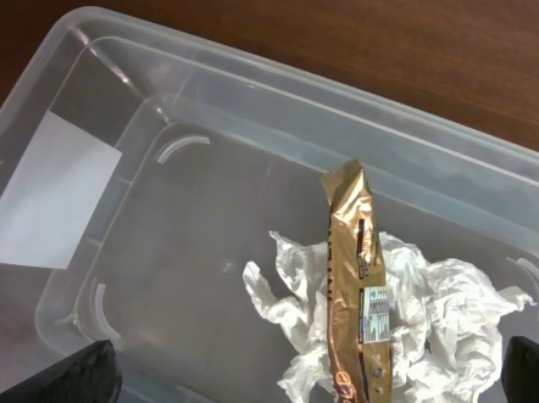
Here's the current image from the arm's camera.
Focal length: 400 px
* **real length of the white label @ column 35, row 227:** 81 mm
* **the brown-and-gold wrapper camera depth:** 210 mm
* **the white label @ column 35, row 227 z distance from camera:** 215 mm
